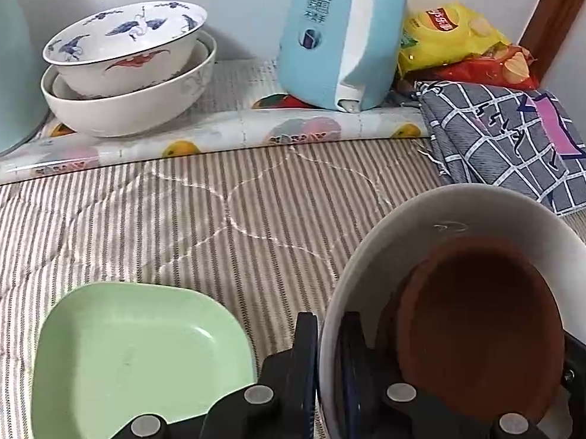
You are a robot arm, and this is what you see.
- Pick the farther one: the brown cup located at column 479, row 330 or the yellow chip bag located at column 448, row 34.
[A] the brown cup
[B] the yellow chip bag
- [B]
